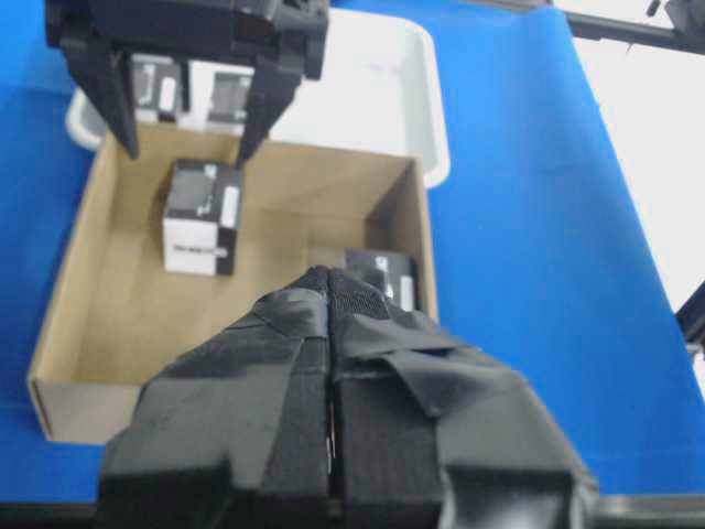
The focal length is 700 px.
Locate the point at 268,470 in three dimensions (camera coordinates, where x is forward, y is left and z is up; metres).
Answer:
(0.081, 0.008, -0.024)

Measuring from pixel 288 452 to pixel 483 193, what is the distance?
0.526 m

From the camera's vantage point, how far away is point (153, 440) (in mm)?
84

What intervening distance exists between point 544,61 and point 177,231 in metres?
0.452

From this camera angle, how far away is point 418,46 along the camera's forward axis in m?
0.648

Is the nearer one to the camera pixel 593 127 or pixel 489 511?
pixel 489 511

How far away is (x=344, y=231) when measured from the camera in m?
0.537

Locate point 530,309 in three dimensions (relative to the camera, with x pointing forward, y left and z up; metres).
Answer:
(0.520, -0.141, -0.036)

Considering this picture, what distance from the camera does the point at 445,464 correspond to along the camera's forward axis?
0.263 ft

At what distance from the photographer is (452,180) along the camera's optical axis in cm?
59.2

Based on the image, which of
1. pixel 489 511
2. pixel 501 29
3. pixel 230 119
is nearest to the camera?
pixel 489 511

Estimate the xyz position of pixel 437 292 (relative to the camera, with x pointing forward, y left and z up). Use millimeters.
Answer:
(515, -72, -24)

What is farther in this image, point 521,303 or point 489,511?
point 521,303

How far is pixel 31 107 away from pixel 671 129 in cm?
66.9

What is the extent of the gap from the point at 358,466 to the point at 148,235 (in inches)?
17.48

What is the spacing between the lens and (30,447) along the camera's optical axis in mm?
394

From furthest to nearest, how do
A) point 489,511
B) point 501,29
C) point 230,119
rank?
1. point 501,29
2. point 230,119
3. point 489,511

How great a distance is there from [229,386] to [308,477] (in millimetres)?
19

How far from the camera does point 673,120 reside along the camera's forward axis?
2.637ft

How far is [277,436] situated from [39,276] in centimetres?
42.6

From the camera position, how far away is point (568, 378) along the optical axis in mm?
488

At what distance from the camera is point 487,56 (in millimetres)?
712
